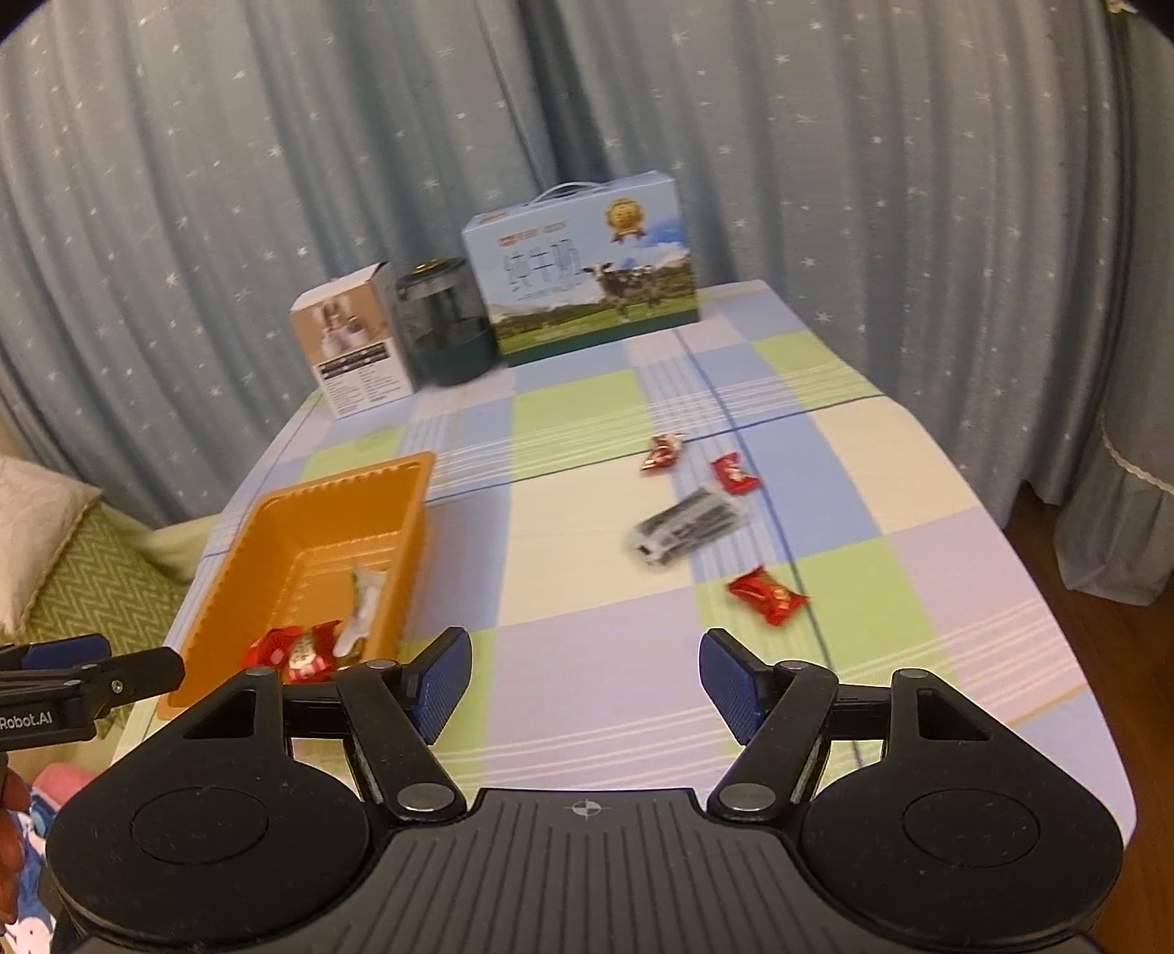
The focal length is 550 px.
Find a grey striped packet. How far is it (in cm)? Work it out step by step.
Position in the image: (686, 528)
Opposite edges: (674, 505), (699, 548)
Span in the image = √((699 - 674)² + (548 - 505)²) = 50 px
Physical span ≈ 3.8 cm
Depth = focal length × physical span / span in the image = 550 × 3.8 / 50 = 41.8 cm
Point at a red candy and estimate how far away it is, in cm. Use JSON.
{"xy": [765, 595], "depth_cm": 34.1}
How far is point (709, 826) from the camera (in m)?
0.052
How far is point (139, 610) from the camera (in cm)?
90.0
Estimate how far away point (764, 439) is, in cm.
48.5
